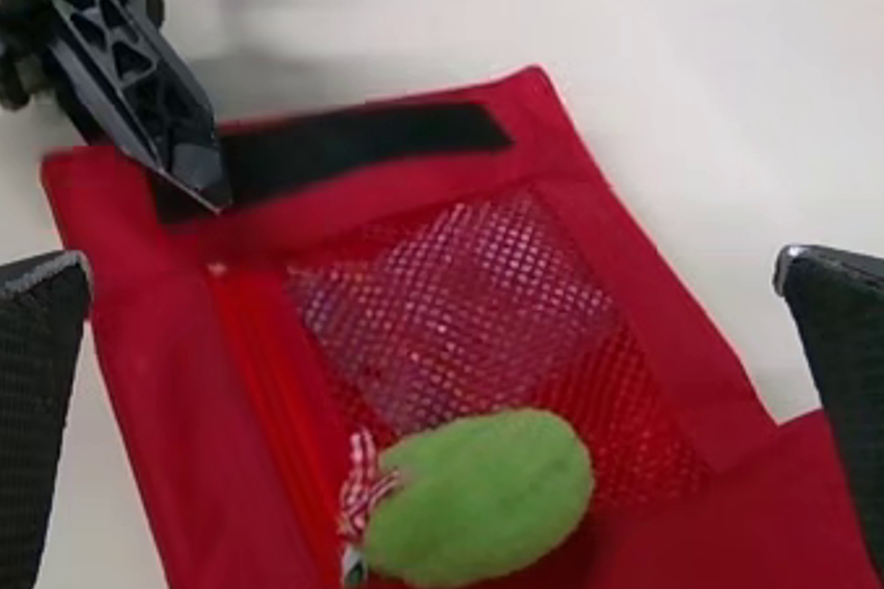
Question: If this were one lens of a stereo pair, which would show the larger disparity between left and right images: the black strip at (285, 157) or the fuzzy green charm at (494, 488)?
1) the black strip
2) the fuzzy green charm
Answer: 2

Question: A vertical partition drawn in the image halfway between the fuzzy green charm at (494, 488) and the black strip at (285, 157) splits the picture in two. Which part holds the black strip at (285, 157): left or right?
1) left
2) right
Answer: 1

Question: Suppose the black strip at (285, 157) is rotated so it points at the fuzzy green charm at (494, 488). Does it then point right or left in the camera's view?
1) right
2) left
Answer: 1

Question: A laser rangefinder at the camera fires one pulse that strikes both the fuzzy green charm at (494, 488) and the black strip at (285, 157). Does the reflection off the fuzzy green charm at (494, 488) come back later?
1) no
2) yes
Answer: 1

